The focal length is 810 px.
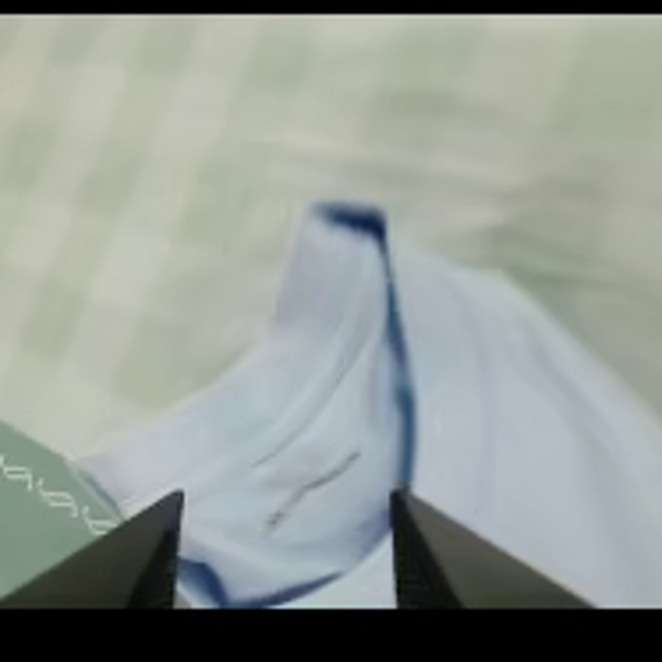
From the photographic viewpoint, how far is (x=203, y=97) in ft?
1.308

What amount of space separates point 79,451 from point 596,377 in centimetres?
24.0

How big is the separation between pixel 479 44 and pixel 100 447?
243mm

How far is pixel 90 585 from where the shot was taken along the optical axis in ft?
0.442

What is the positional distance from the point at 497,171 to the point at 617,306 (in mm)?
70

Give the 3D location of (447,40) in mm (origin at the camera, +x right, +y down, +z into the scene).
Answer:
(47, -118, 337)

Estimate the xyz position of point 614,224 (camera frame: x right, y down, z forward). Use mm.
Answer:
(96, -36, 284)

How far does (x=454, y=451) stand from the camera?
29.7 cm

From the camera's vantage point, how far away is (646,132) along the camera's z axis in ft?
0.941

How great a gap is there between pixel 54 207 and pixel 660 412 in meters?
0.318

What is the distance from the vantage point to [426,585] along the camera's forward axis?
0.166 meters

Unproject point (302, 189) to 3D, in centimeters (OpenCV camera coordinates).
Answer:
(-1.2, -6.2, 35.6)

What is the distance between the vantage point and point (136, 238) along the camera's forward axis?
40.0cm

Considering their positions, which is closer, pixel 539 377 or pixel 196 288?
pixel 539 377

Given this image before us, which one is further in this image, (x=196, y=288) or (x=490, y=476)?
(x=196, y=288)

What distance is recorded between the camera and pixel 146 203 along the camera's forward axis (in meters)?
0.402

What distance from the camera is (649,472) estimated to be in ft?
0.857

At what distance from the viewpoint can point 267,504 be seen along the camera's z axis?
326 mm

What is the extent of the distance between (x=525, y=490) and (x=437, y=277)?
3.45 inches

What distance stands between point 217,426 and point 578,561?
15.6 centimetres
